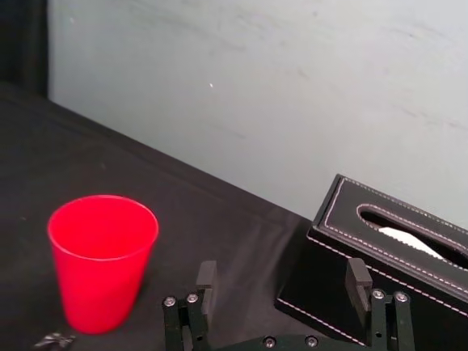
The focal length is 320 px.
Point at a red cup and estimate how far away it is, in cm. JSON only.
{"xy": [103, 235], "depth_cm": 24.2}
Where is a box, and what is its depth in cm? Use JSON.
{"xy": [461, 288], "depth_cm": 23.1}
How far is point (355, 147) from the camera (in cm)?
67.6
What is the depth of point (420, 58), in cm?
58.3
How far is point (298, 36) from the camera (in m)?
0.636
